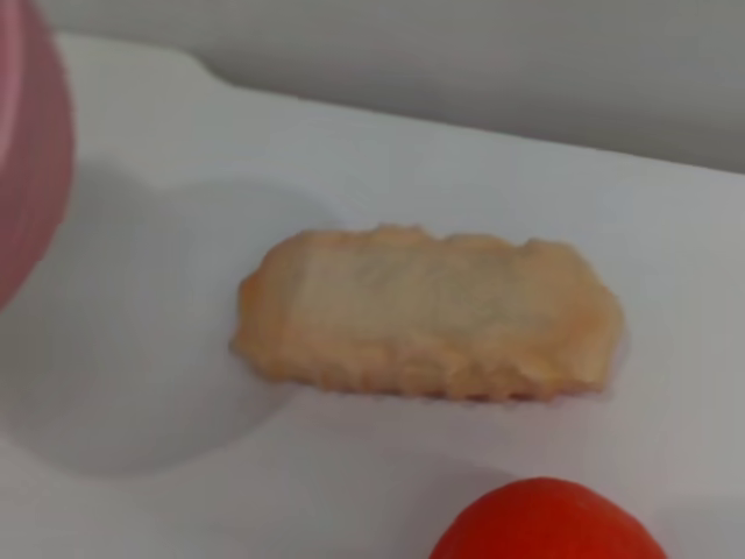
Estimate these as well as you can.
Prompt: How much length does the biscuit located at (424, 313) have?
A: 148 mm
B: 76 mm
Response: A

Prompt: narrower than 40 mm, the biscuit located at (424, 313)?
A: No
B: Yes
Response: A

